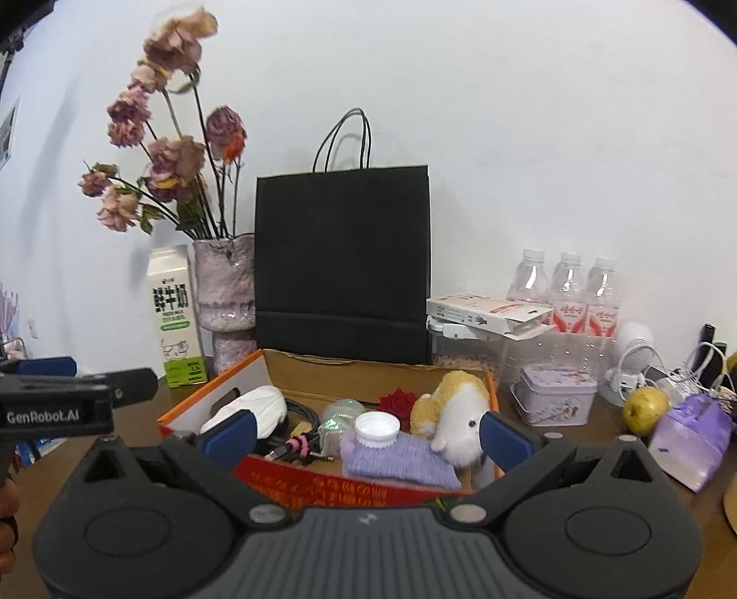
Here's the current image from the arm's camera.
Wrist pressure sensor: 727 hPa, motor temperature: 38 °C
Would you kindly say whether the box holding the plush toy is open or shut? Open
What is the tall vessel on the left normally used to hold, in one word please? Flowers
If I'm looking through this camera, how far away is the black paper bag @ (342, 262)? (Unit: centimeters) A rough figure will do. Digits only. 44
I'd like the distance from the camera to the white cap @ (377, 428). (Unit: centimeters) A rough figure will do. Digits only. 30
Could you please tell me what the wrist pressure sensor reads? The wrist pressure sensor reads 727 hPa.
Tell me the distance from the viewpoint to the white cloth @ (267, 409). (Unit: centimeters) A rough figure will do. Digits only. 36
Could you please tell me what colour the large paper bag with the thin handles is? Black
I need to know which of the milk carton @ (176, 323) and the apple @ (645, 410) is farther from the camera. milk carton
